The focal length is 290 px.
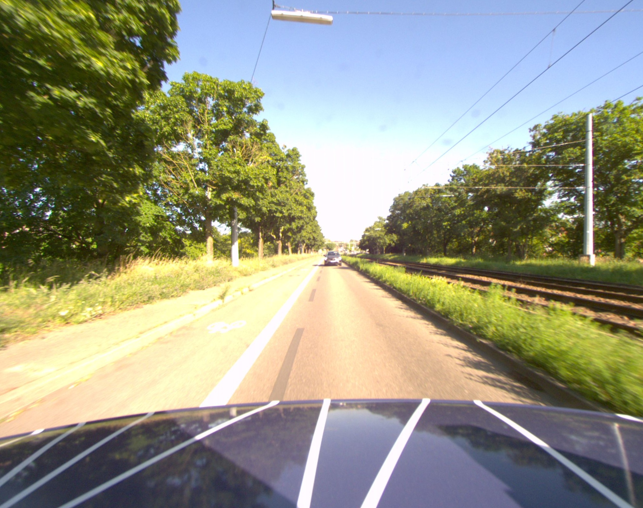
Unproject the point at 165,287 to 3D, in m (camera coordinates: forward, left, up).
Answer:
(9.95, 5.23, -1.11)

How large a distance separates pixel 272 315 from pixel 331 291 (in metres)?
4.45

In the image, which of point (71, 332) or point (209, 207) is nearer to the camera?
point (71, 332)

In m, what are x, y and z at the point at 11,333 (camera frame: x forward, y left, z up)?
(5.19, 5.36, -1.37)

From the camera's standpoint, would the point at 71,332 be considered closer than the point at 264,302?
Yes

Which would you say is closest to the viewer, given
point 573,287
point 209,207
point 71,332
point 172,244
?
point 71,332

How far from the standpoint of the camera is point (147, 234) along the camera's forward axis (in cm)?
1457

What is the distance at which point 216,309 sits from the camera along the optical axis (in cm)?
868

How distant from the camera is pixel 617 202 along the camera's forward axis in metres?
21.4

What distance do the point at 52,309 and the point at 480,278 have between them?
52.9 feet

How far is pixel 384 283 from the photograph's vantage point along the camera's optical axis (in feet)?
40.4

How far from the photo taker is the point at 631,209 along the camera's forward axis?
68.5ft

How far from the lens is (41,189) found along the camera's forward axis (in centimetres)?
1300

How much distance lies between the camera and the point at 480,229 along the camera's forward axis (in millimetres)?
47561

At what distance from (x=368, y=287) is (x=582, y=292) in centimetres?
752

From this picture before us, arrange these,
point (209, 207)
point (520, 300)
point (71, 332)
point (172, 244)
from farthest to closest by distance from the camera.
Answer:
point (172, 244) → point (209, 207) → point (520, 300) → point (71, 332)

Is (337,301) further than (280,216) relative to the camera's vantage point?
No

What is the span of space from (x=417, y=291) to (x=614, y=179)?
2527 cm

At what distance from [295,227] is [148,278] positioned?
2805cm

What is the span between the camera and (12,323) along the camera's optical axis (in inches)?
222

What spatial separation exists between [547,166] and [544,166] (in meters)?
1.09

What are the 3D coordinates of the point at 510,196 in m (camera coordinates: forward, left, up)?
(27.30, -17.94, 5.40)

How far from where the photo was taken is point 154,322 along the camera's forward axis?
6.81m
